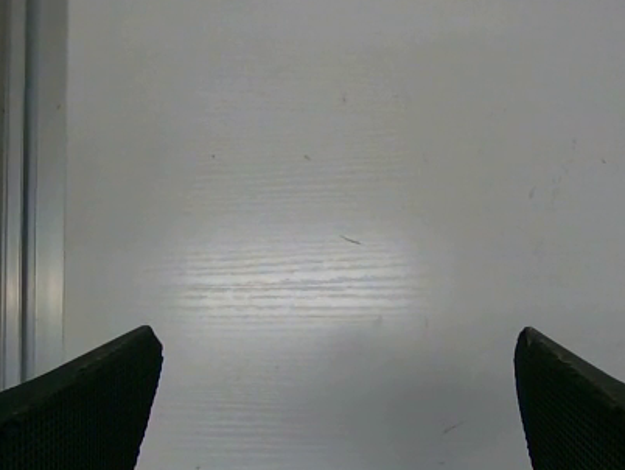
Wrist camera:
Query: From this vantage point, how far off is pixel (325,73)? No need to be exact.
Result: 0.39 metres
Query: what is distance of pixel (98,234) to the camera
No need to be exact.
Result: 0.38 metres
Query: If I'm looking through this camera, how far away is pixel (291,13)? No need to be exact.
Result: 0.39 metres
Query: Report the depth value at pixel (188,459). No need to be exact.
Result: 0.36 metres
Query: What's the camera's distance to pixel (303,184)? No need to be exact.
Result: 0.38 metres
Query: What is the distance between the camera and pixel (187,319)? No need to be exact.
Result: 0.37 metres
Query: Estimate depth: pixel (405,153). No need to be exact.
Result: 0.38 metres
